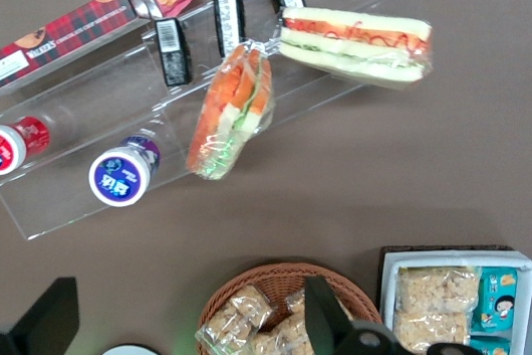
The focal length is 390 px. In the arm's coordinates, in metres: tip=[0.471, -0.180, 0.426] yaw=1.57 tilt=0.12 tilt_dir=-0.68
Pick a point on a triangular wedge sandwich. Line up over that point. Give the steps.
Triangular wedge sandwich: pixel (230, 112)
Going straight down, the gripper lands at: (227, 151)
Error right in the image ≈ 0.005 m
Error up in the image ≈ 0.042 m
Image right, in the arm's axes = (cos(yaw), sin(yaw)) = (cos(1.57), sin(1.57)) = (0.001, 1.000)
Image up, in the arm's axes = (-sin(yaw), cos(yaw)) = (-1.000, 0.001)
Move = error right × image right + error up × image up = 0.005 × (0.001, 1.000) + 0.042 × (-1.000, 0.001) = (-0.042, 0.005) m
Goal = tip + move = (0.471, -0.180) + (-0.042, 0.005) = (0.429, -0.175) m
Distance to move = √((-0.042)² + 0.005²) = 0.042 m
Already lined up (within 0.02 m)? 0.042 ≥ 0.02, so no
